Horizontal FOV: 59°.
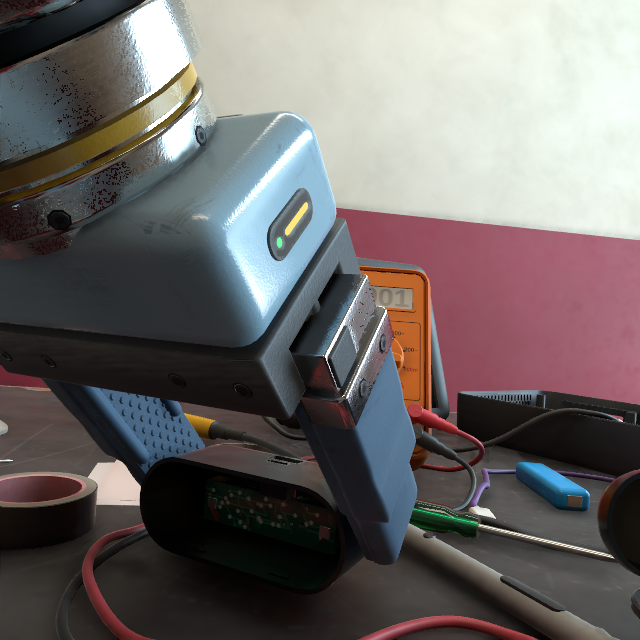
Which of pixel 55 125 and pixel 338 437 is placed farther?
pixel 338 437

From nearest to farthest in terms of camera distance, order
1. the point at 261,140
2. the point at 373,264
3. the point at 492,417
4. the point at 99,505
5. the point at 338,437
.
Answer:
the point at 261,140 < the point at 338,437 < the point at 99,505 < the point at 492,417 < the point at 373,264

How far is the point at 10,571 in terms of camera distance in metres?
0.189

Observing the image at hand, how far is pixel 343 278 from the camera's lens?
0.137 m

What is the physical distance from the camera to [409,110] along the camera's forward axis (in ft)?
4.918

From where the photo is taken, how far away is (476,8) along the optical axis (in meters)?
1.523

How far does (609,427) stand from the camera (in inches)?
15.57

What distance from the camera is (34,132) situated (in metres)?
0.089

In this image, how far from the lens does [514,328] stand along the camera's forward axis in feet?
5.015

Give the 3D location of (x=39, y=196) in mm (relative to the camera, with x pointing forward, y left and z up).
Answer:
(98, 48, 21)

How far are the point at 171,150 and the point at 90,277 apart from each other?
0.029 m

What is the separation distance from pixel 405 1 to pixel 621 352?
3.639ft

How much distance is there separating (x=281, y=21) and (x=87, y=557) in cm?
151.6

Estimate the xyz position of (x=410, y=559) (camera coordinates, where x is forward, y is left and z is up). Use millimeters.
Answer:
(225, -36, -94)

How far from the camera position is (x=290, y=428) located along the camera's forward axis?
0.480 m

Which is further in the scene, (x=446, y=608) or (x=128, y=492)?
(x=128, y=492)

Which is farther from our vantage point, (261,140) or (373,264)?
(373,264)

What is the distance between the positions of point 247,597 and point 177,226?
13.7 centimetres

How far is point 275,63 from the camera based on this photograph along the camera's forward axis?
1450 mm

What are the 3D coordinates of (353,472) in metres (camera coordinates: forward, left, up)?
(0.145, -0.009, -0.039)

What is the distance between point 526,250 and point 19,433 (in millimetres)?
1400

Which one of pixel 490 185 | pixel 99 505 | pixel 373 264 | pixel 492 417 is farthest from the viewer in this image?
pixel 490 185

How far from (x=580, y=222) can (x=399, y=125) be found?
0.566 m
